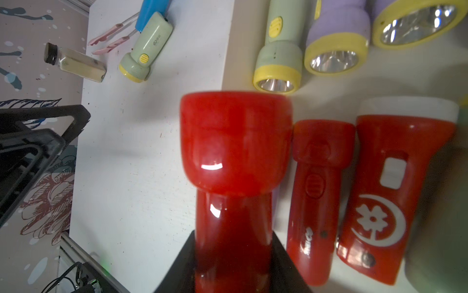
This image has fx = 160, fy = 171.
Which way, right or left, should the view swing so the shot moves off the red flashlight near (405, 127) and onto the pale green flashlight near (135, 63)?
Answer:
left
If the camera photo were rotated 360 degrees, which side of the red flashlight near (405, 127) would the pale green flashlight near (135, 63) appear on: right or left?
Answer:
left
